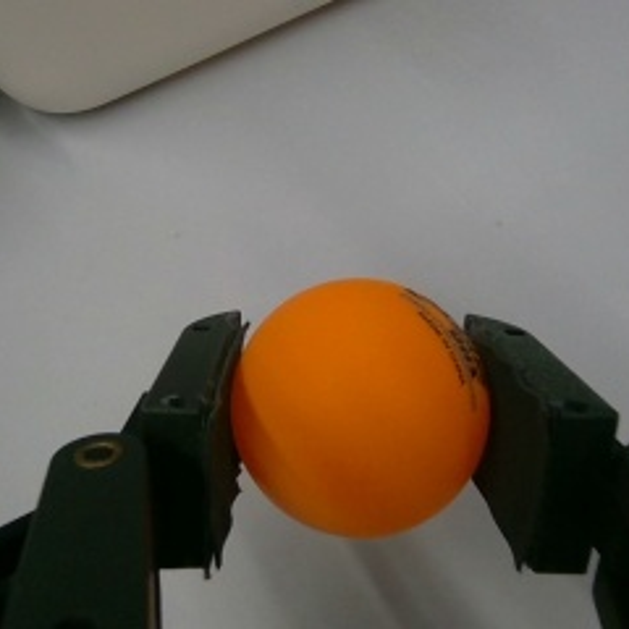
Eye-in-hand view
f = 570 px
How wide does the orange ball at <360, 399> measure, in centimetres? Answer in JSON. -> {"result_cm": 3.6}
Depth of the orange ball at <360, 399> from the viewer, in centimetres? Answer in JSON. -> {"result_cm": 7.5}
